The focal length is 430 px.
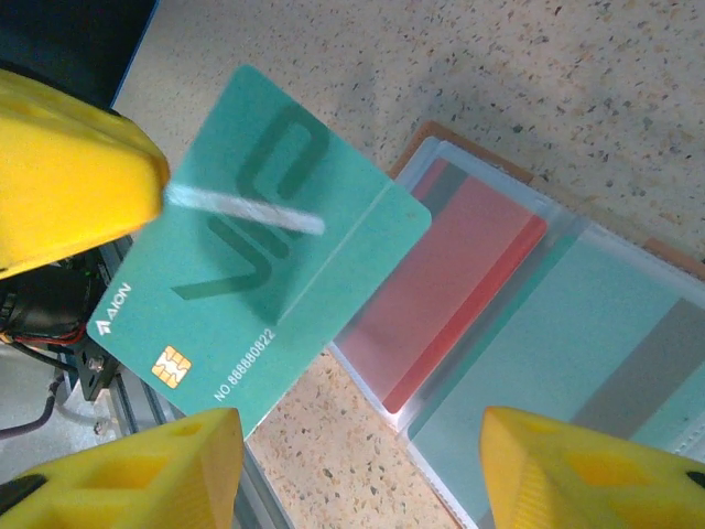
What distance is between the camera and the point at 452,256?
155 millimetres

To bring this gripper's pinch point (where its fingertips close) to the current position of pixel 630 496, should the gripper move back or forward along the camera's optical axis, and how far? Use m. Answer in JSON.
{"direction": "back", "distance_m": 0.036}

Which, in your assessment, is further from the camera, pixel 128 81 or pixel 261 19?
pixel 128 81

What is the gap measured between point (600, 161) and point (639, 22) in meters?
0.049

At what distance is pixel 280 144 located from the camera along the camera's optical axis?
92 millimetres

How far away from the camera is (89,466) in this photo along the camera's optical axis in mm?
66

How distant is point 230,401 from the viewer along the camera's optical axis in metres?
0.103

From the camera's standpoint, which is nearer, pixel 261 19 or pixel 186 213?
pixel 186 213

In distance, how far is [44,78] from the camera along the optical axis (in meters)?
0.125

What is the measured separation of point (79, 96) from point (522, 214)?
14.1 cm

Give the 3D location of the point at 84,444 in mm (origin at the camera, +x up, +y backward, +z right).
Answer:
(-145, -352, -223)

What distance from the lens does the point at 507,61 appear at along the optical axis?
0.568 feet

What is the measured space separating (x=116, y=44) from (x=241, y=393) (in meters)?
0.657

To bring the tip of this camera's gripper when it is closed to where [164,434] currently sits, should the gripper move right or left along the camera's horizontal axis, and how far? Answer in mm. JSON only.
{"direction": "left", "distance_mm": 35}

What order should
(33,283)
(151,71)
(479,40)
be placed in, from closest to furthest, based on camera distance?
(479,40), (33,283), (151,71)

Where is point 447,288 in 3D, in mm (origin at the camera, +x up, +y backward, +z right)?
(-7, -152, 33)

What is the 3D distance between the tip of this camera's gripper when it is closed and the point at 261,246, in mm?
45

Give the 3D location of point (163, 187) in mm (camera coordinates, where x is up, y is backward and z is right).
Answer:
(19, -102, -45)

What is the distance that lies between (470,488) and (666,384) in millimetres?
62

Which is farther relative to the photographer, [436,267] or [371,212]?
[436,267]

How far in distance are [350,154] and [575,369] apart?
87 millimetres

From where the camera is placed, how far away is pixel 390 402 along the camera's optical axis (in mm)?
156

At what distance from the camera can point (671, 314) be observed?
0.359ft

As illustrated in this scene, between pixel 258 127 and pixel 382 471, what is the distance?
5.25 inches

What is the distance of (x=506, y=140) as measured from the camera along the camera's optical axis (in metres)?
0.164

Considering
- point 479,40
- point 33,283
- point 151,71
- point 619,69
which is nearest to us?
point 619,69

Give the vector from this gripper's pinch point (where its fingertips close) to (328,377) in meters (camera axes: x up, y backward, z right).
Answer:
(-0.014, -0.101, -0.013)
